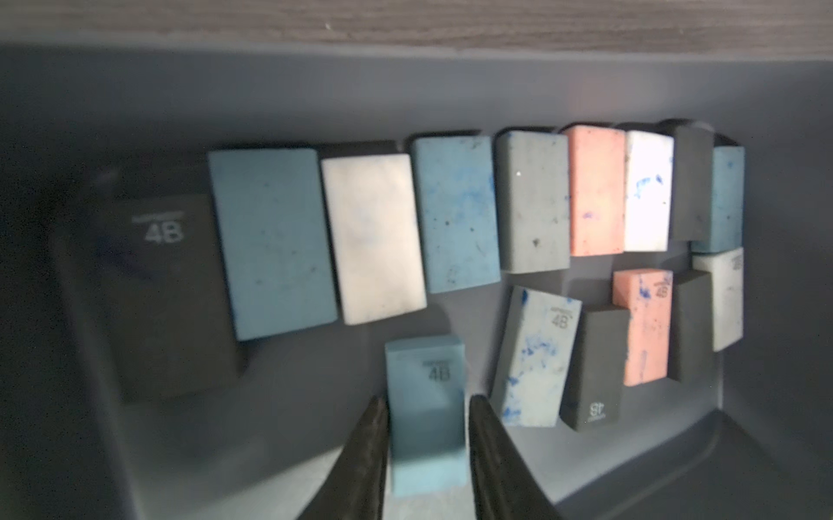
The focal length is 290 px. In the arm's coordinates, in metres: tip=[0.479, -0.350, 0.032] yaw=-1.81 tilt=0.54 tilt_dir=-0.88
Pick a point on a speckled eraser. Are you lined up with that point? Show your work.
Speckled eraser: at (536, 355)
Where the gripper would land: (424, 414)
Offset right in the image ≈ 0.038 m
Offset up in the image ≈ 0.016 m
Image right, in the arm's axes = (cos(yaw), sin(yaw)) = (cos(-1.81), sin(-1.81)) = (-0.237, -0.972)
Image up, in the arm's axes = (-sin(yaw), cos(yaw)) = (0.972, -0.237)
Move = offset right * image right + offset up * image up = 0.038 * (-0.237, -0.972) + 0.016 * (0.972, -0.237) = (0.007, -0.041) m
Target = tip + move = (0.479, -0.350) + (0.007, -0.041) = (0.486, -0.391) m
Length of the move = sqrt(0.007^2 + (-0.041)^2) = 0.042 m
Lined up (within 0.02 m)? 0.042 >= 0.02, so no
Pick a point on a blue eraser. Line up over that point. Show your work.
Blue eraser: at (425, 414)
Where the gripper would land: (424, 414)
Offset right in the image ≈ -0.003 m
Offset up in the image ≈ 0.005 m
Image right, in the arm's axes = (cos(yaw), sin(yaw)) = (cos(-1.81), sin(-1.81)) = (-0.237, -0.972)
Image up, in the arm's axes = (-sin(yaw), cos(yaw)) = (0.972, -0.237)
Move = offset right * image right + offset up * image up = -0.003 * (-0.237, -0.972) + 0.005 * (0.972, -0.237) = (0.006, 0.002) m
Target = tip + move = (0.479, -0.350) + (0.006, 0.002) = (0.485, -0.348) m
Length of the move = sqrt(0.006^2 + 0.002^2) = 0.006 m
Lined up before the move (within 0.02 m)? 0.006 < 0.02, so yes
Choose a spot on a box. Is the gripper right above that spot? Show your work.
Box: at (270, 405)
Where the gripper would land: (424, 414)
Offset right in the image ≈ -0.046 m
Offset up in the image ≈ 0.008 m
Image right, in the arm's axes = (cos(yaw), sin(yaw)) = (cos(-1.81), sin(-1.81)) = (-0.237, -0.972)
Image up, in the arm's axes = (-sin(yaw), cos(yaw)) = (0.972, -0.237)
Move = offset right * image right + offset up * image up = -0.046 * (-0.237, -0.972) + 0.008 * (0.972, -0.237) = (0.019, 0.043) m
Target = tip + move = (0.479, -0.350) + (0.019, 0.043) = (0.498, -0.307) m
Length of the move = sqrt(0.019^2 + 0.043^2) = 0.047 m
Lined up (within 0.02 m)? 0.047 >= 0.02, so no
